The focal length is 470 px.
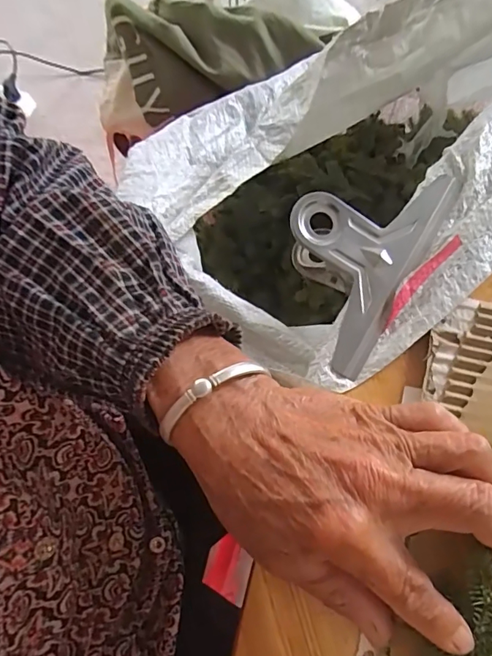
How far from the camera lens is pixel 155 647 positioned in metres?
0.362

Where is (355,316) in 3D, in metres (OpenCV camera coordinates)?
(0.059, -0.004, 0.240)

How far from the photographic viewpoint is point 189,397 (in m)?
0.200

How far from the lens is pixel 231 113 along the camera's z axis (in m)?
0.489

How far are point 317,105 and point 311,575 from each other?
0.420m

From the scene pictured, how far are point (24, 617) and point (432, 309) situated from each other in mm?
277

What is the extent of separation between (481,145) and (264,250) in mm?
276

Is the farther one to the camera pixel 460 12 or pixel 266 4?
pixel 266 4

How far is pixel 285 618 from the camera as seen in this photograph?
19.6 cm

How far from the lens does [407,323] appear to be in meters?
0.233

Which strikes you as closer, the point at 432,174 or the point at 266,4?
the point at 432,174

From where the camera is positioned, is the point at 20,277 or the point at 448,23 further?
the point at 448,23

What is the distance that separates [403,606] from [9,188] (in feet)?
0.856

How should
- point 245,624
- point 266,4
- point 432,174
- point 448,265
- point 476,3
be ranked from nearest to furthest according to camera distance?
1. point 245,624
2. point 448,265
3. point 432,174
4. point 476,3
5. point 266,4

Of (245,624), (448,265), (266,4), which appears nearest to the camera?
(245,624)

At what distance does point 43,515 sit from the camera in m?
0.274

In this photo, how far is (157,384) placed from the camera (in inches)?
8.29

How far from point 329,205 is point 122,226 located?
10.2cm

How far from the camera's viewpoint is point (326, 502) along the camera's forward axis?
0.537ft

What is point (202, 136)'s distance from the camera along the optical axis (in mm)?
466

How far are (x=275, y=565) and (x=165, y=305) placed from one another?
124 millimetres

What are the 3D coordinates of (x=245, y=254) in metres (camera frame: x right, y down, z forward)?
(0.007, -0.071, 0.521)

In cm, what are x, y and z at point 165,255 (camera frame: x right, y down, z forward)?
(-3.8, -3.4, 26.6)
